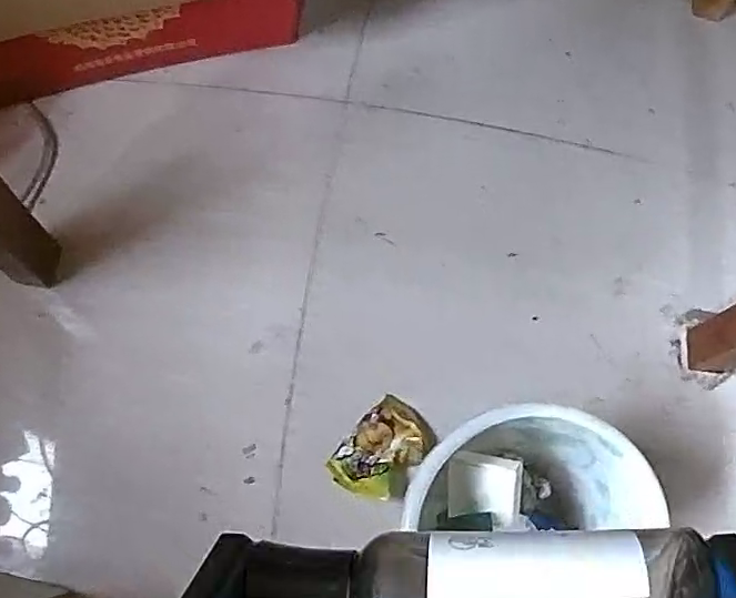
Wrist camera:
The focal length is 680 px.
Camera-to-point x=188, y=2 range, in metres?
It's about 0.618 meters away.

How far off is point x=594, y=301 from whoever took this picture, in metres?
It's about 0.648 meters away.

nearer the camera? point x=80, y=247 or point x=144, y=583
Point x=144, y=583 is nearer.

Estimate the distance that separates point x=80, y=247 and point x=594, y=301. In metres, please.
Roughly 0.511 meters.

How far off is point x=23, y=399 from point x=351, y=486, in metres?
Roughly 0.321 meters.

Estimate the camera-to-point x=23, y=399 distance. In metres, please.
It's about 0.582 meters away.

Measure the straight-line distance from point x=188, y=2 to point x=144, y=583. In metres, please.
Around 0.540 meters.

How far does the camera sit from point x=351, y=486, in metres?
Close to 0.572 meters.

